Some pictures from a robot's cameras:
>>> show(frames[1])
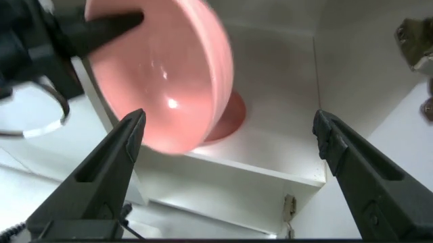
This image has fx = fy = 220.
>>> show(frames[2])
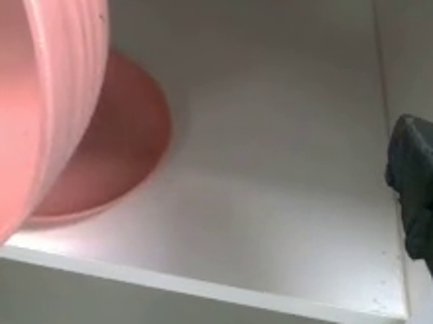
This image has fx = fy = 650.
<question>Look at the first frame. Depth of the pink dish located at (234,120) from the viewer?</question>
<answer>Looks like 39.1 cm.</answer>
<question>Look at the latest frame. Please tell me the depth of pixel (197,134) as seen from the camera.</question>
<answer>I'd say 42.8 cm.</answer>
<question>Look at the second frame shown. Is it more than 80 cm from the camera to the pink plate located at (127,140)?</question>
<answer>no</answer>
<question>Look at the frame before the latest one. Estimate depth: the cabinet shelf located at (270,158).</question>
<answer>36.6 cm.</answer>
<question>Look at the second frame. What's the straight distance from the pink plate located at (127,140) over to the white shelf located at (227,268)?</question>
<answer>Just about 9.7 cm.</answer>
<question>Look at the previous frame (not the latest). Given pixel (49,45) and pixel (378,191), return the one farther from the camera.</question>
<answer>It would be pixel (49,45).</answer>
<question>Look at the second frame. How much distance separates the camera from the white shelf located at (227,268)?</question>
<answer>I'd estimate 37.1 cm.</answer>
